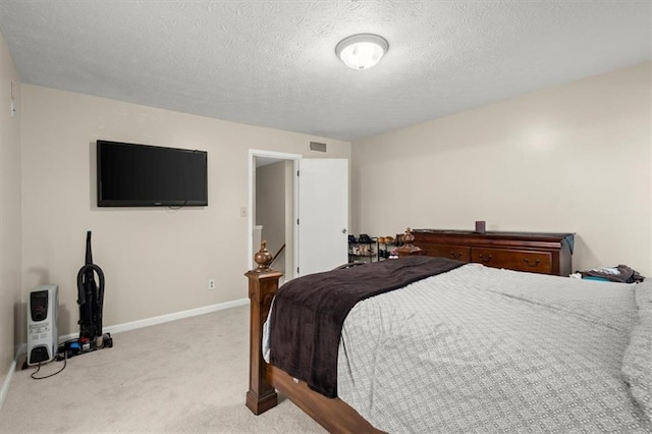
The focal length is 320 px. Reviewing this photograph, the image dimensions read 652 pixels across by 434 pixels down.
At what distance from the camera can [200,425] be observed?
5.77ft

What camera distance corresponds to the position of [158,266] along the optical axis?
11.4 feet

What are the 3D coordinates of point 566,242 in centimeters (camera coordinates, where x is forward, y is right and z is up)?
(273, 208, -22)

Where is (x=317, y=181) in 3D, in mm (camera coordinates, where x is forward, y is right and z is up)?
(4703, -129, 523)

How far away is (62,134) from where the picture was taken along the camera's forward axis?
2.95 metres

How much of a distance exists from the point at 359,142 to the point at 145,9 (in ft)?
12.2

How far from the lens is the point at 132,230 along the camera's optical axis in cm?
334

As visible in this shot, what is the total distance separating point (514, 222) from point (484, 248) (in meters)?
0.56

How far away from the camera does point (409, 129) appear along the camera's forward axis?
4367 millimetres

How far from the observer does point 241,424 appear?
1.76 m

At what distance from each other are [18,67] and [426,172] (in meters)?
4.15

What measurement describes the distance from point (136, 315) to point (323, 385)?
279cm

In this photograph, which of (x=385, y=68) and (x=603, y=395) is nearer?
(x=603, y=395)

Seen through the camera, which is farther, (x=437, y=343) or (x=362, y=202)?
(x=362, y=202)

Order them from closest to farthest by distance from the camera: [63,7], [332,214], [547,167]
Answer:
1. [63,7]
2. [547,167]
3. [332,214]

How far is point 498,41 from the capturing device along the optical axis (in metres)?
2.17

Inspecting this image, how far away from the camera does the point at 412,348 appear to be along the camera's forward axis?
3.73 feet

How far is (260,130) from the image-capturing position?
14.1 ft

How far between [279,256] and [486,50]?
4.77 meters

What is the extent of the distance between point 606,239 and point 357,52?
267 cm

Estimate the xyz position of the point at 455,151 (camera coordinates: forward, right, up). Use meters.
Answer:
(3.84, 1.58, 0.80)

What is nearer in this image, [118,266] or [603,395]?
[603,395]

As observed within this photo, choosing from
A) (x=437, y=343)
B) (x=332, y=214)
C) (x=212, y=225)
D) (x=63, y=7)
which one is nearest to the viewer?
(x=437, y=343)
